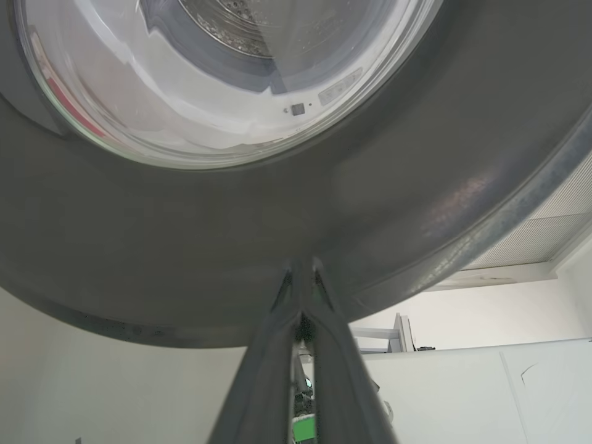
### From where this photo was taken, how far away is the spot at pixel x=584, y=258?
About 2176mm.

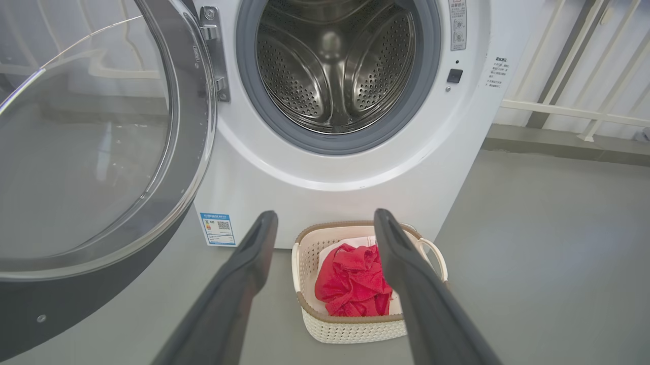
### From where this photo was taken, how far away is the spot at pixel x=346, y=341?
About 473mm.

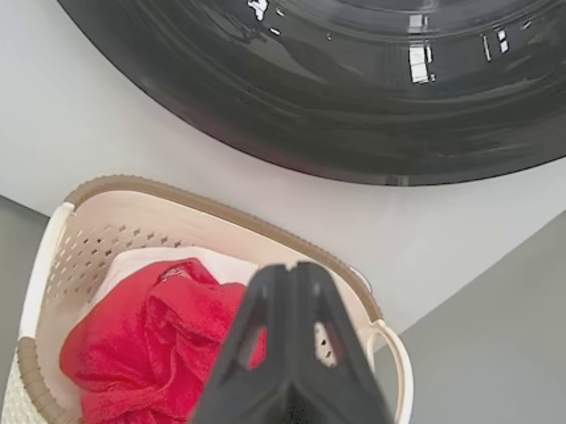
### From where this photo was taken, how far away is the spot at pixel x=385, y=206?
About 535mm.

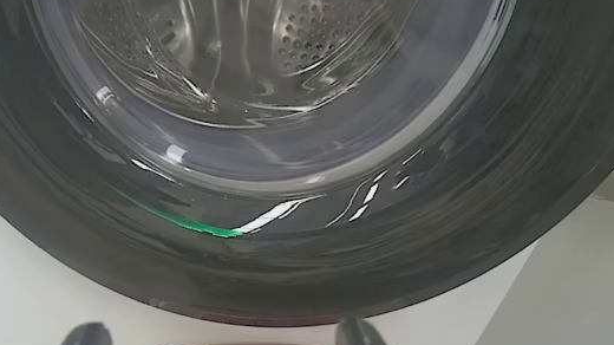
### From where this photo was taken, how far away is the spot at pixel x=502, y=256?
About 463mm.

